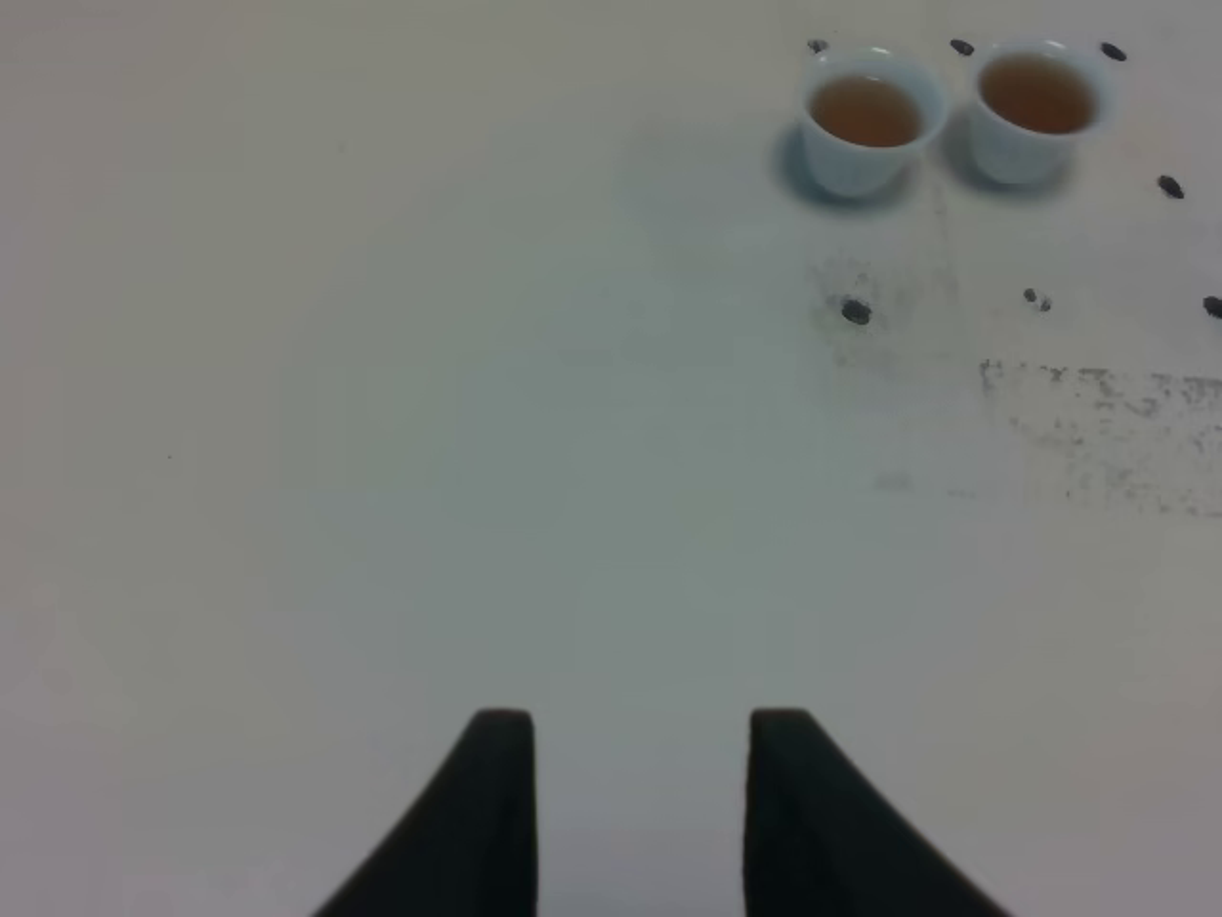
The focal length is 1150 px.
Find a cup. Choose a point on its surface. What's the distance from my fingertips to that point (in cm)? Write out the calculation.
Where the fingertips would meet: at (653, 748), depth: about 12.4 cm
Cup: at (850, 170), depth: about 44.6 cm
Forward = object depth - fingertip depth = 44.6 - 12.4 = 32.2 cm
Right of the fingertips: about 8.4 cm
Down from the fingertips: about -14.3 cm
Distance = sqrt(forward^2 + right^2 + down^2) = sqrt(32.2^2 + 8.4^2 + (-14.3)^2) = 36.2 cm
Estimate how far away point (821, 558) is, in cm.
39.0
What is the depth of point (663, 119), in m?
0.490
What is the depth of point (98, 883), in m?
0.320
